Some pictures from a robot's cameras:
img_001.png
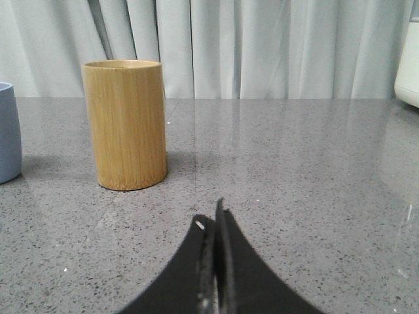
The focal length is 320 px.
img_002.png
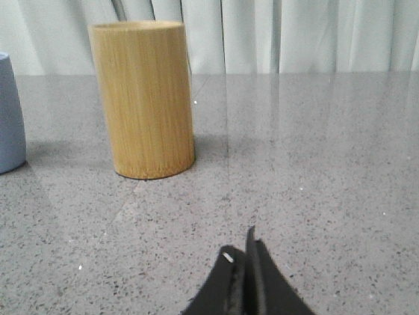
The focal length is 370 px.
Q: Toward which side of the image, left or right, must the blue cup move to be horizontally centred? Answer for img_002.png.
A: Right
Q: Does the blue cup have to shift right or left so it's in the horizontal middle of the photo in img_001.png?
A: Right
